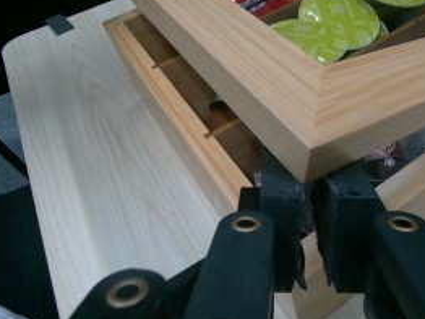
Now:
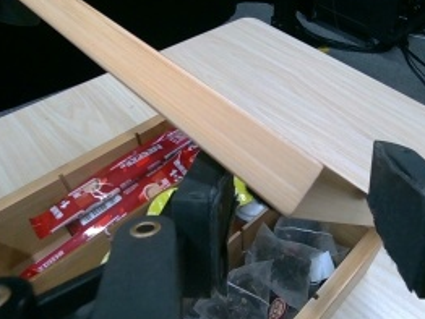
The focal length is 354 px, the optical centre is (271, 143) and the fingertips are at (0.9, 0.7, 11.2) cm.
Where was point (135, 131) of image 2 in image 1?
out of view
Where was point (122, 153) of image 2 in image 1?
out of view
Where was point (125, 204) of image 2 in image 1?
[273, 5]
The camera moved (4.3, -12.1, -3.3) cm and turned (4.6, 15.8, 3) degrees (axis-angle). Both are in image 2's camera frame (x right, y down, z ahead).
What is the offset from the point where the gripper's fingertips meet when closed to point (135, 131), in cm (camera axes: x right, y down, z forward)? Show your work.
Match in image 1: out of view, so can't triangulate
Estimated depth ≈ 32.2 cm
Right of the camera = (x − centre x) × depth ÷ focal length = (135 − 271) × 32.2 ÷ 354 = -12.4 cm
Down from the camera = (y − centre y) × depth ÷ focal length = (131 − 143) × 32.2 ÷ 354 = -1.1 cm
From the fingertips = (right, down, depth) − fingertips = (-12.4, -1.1, 32.2) − (0.9, 0.7, 11.2) = (-13.3, -1.8, 21.0) cm
Between the fingers? no
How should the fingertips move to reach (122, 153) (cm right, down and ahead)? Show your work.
Match in image 1: out of view, so can't triangulate
Estimated depth ≈ 31.3 cm
Right of the camera ≈ -13.3 cm
Down from the camera ≈ 0.8 cm
From the fingertips = (right, down, depth) − fingertips = (-13.3, 0.8, 31.3) − (0.9, 0.7, 11.2) = (-14.2, 0.1, 20.1) cm
Between the fingers? no
